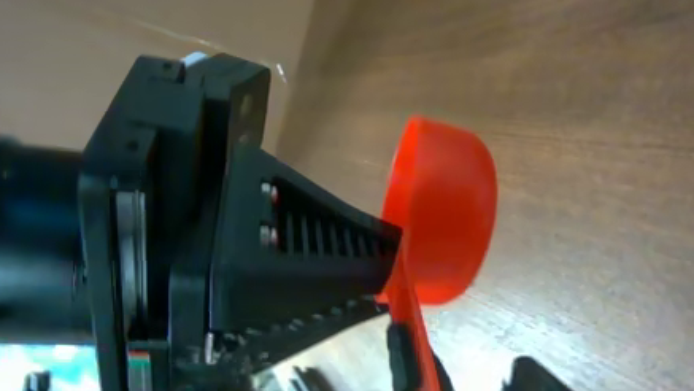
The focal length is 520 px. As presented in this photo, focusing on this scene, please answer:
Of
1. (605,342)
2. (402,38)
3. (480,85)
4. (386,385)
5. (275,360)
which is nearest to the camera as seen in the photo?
(275,360)

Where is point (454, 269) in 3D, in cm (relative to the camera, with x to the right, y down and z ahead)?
(3.2, 2.2, 15.0)

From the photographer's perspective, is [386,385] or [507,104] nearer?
[507,104]

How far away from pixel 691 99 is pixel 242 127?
7.61 inches

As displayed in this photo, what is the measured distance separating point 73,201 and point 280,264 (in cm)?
5.5

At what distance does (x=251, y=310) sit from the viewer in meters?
0.137

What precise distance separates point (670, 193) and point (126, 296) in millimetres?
217

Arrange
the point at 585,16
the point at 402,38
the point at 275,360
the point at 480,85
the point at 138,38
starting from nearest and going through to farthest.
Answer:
the point at 275,360, the point at 585,16, the point at 480,85, the point at 402,38, the point at 138,38

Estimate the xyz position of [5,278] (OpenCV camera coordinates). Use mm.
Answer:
(-83, 20, 131)

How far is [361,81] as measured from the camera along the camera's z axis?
58.7cm

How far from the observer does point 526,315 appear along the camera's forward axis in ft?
0.928

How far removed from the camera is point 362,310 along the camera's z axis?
0.525ft

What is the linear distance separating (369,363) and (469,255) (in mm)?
315

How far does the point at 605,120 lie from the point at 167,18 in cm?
69.4

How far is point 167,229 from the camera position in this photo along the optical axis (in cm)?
13.4

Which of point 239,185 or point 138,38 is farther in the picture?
point 138,38

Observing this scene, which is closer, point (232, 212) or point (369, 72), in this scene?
point (232, 212)

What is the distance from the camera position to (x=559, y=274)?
267 millimetres

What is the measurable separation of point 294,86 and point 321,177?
26.4 cm

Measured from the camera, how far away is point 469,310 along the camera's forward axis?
13.03 inches

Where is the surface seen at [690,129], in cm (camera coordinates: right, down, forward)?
(15.1, -2.9, 21.5)

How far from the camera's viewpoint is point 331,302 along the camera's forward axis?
5.97 inches

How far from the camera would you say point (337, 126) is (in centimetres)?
62.9
